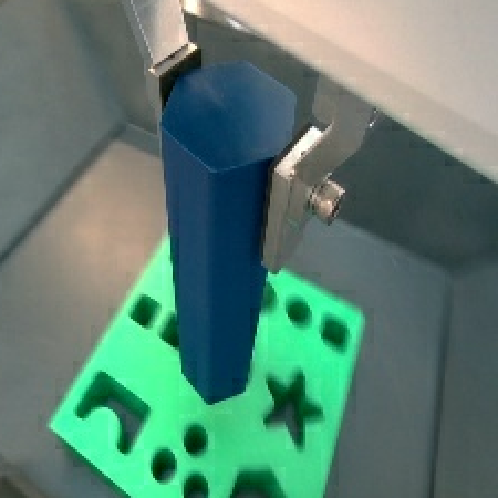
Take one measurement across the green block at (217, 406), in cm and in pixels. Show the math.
True size ~ 24.2 cm
Edges: (83, 370), (336, 438)
Apparent size = sqrt((336 - 83)**2 + (438 - 370)**2) = 262 px
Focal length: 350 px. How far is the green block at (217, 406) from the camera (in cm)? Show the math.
Distance from the camera = focal length * true size / apparent size = 350 * 24.2 / 262 = 32.3 cm
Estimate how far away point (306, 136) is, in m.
0.119
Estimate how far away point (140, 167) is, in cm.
55.7
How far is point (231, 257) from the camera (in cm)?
14.6
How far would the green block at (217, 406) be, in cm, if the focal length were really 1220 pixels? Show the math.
Distance from the camera = focal length * true size / apparent size = 1220 * 24.2 / 262 = 112.7 cm
